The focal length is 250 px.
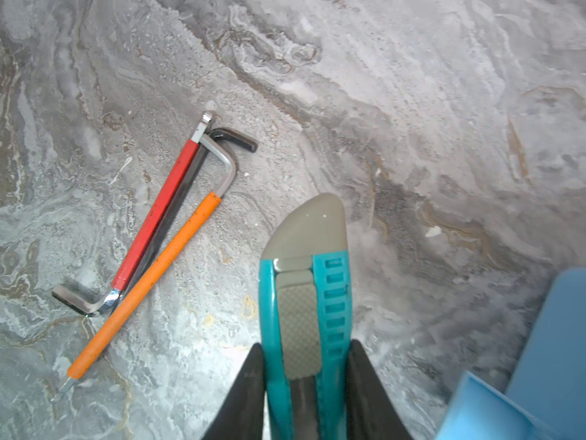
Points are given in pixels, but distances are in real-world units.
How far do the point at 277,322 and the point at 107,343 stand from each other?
0.594ft

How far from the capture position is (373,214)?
0.652 ft

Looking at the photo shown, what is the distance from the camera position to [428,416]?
175 millimetres

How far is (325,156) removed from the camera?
209 millimetres

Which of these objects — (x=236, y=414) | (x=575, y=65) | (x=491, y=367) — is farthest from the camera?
(x=575, y=65)

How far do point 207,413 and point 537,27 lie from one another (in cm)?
40.9

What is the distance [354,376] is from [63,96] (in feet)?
1.083

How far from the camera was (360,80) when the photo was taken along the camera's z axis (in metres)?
0.217

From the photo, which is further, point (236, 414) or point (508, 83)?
point (508, 83)

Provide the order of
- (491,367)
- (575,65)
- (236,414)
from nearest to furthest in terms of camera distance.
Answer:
(236,414), (491,367), (575,65)

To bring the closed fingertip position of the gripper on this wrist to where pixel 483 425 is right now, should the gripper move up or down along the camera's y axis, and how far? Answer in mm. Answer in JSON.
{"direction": "down", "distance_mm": 60}

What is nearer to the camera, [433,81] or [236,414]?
[236,414]

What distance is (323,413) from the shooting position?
8.2 cm

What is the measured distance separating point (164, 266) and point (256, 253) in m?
0.071

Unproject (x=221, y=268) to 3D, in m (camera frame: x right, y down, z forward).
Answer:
(-0.058, 0.037, 0.201)

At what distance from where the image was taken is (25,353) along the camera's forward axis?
0.675 ft

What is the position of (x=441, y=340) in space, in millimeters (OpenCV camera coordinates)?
(111, 84, 181)

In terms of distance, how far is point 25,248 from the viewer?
0.719 ft

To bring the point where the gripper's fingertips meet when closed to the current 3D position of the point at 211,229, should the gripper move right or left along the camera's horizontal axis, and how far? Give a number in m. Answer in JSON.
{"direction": "left", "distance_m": 0.069}

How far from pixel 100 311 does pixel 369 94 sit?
28.0 centimetres

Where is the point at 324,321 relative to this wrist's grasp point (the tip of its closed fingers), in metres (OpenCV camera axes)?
(0.009, -0.017, -0.012)

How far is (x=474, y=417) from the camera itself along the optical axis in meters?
0.139

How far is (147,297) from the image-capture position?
204 millimetres

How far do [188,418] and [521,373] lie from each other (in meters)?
0.239

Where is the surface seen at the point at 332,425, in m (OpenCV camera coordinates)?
(0.013, 0.064, 0.082)

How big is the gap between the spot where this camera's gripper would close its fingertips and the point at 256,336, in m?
0.107
